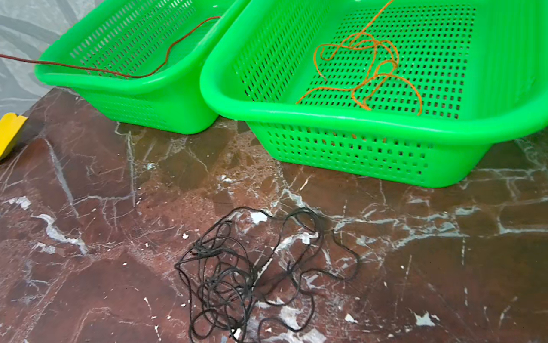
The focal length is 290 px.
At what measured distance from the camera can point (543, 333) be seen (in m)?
0.166

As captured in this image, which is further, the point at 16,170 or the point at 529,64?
the point at 16,170

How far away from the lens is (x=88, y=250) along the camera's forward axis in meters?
0.310

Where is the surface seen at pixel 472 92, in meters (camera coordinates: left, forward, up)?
(-0.200, 0.295, 0.073)

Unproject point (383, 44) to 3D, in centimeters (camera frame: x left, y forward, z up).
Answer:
(-14.0, 38.4, 14.9)

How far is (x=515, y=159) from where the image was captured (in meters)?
0.244

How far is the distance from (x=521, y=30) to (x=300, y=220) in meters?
0.228

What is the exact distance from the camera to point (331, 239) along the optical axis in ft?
0.799

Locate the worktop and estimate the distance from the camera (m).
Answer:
[506, 323], 0.175 m

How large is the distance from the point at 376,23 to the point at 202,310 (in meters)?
0.402

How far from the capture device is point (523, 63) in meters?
0.210

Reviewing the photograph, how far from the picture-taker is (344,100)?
1.106 feet

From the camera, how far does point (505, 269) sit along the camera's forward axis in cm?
19.4

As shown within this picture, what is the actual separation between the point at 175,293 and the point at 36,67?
0.330m

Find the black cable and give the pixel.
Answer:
(237, 283)

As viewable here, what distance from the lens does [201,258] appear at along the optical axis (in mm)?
266

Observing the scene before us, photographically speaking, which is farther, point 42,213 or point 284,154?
point 42,213

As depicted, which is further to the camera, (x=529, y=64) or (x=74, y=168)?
(x=74, y=168)

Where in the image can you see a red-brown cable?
(171,47)

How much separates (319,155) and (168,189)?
180 mm
